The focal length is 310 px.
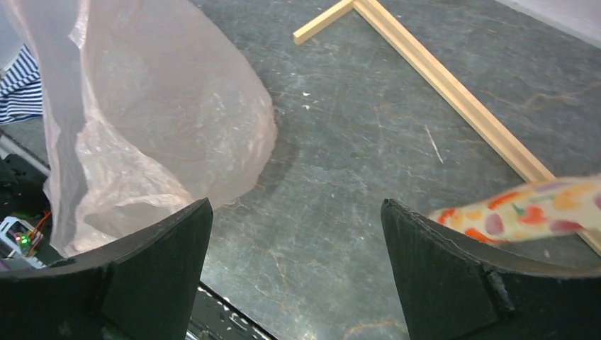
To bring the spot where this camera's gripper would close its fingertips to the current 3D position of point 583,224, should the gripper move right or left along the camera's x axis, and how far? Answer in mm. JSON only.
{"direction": "right", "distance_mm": 182}

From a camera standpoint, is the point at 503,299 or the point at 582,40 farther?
the point at 582,40

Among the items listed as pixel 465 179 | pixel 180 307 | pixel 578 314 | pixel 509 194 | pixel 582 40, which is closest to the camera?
pixel 578 314

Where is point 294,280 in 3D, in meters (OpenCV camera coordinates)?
(-0.007, 0.166, 0.466)

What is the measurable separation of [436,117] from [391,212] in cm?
44.1

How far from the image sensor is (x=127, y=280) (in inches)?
3.02

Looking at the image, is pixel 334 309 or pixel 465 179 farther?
pixel 465 179

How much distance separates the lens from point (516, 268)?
0.212 ft

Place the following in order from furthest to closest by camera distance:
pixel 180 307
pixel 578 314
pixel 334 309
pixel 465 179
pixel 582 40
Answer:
pixel 582 40, pixel 465 179, pixel 334 309, pixel 180 307, pixel 578 314

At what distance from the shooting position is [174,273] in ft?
0.342

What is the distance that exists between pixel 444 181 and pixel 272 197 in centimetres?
27.7

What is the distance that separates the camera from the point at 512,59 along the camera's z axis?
53.6cm

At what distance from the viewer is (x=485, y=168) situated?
49.2 cm

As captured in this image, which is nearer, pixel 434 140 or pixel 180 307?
pixel 180 307

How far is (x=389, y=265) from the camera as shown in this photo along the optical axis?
0.464 meters

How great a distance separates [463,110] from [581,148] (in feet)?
0.651

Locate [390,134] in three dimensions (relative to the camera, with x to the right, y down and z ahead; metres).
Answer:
(0.153, -0.062, 0.513)

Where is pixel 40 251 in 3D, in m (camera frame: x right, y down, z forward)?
(-0.414, 0.129, 0.485)

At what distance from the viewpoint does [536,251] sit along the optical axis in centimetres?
46.0

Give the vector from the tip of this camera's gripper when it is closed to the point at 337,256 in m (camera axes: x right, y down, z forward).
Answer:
(0.061, 0.114, 0.321)

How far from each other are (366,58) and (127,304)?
55.2 centimetres

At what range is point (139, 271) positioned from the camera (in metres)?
0.082

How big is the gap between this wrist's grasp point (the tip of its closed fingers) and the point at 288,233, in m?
0.343

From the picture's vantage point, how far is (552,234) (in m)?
0.221

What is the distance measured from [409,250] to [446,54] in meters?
0.538

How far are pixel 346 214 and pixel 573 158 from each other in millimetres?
379

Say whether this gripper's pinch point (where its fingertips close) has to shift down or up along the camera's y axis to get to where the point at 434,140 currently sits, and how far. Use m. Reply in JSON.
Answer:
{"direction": "up", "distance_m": 0.067}
